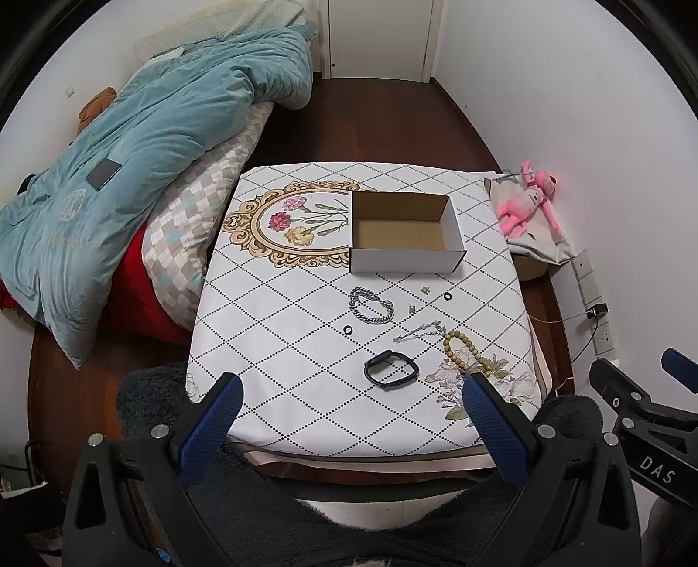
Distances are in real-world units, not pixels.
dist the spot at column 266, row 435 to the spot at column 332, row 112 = 1727 mm
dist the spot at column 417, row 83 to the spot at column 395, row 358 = 2368 mm
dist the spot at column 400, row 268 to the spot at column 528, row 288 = 785 mm
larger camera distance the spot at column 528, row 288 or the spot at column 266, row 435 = The spot at column 528, row 288
